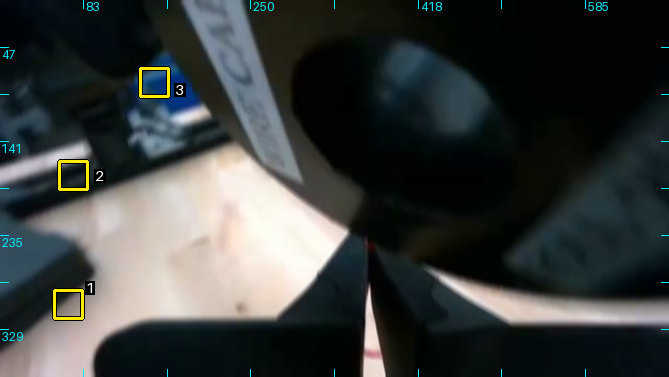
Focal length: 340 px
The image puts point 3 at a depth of 156.5 cm.
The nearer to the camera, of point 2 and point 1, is point 1.
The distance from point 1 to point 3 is 155.5 cm.
